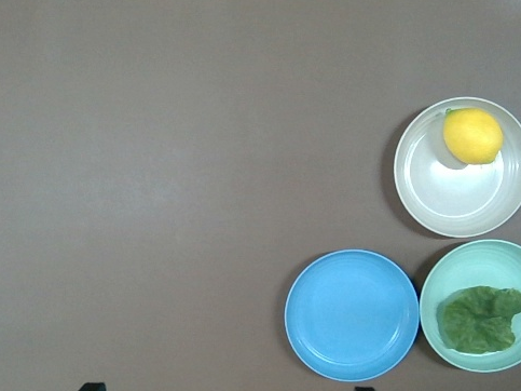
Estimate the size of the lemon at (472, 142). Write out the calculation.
True size ≈ 7.7 cm
Endpoints: (472, 108), (472, 164)
Size in pixels = 164 - 108 = 56 px
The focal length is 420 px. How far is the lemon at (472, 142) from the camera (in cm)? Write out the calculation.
Distance from the camera = focal length · true size / size in pixels = 420 · 7.7 / 56 = 57.8 cm
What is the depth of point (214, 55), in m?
0.611
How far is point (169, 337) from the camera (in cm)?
64.6
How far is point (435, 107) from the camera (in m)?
0.583
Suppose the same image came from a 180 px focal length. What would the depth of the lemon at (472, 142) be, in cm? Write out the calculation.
Distance from the camera = focal length · true size / size in pixels = 180 · 7.7 / 56 = 24.8 cm
